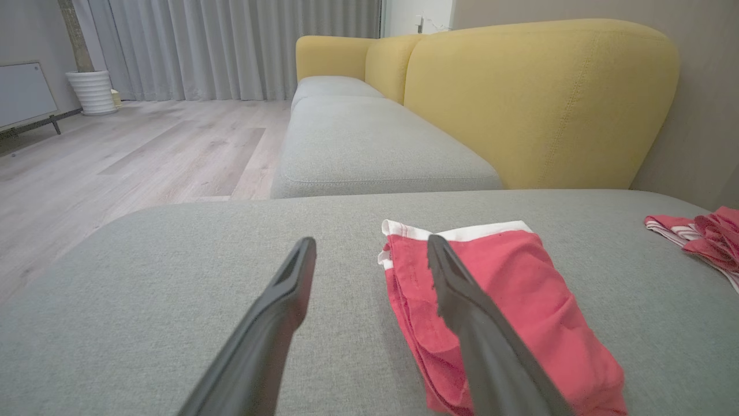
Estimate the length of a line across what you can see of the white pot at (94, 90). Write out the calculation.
Real size ≈ 28.5 cm
Edges: (77, 95), (111, 87)
Size in pixels = √((111 − 77)² + (95 − 87)²) = 35 px
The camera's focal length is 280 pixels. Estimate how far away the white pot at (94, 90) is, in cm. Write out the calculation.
Distance = focal length × real size / size in pixels = 280 × 28.5 / 35 = 228.0 cm
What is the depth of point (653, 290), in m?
0.281
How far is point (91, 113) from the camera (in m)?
2.488
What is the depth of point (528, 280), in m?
0.227
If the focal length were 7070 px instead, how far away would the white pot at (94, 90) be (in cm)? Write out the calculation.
Distance = focal length × real size / size in pixels = 7070 × 28.5 / 35 = 5757.0 cm
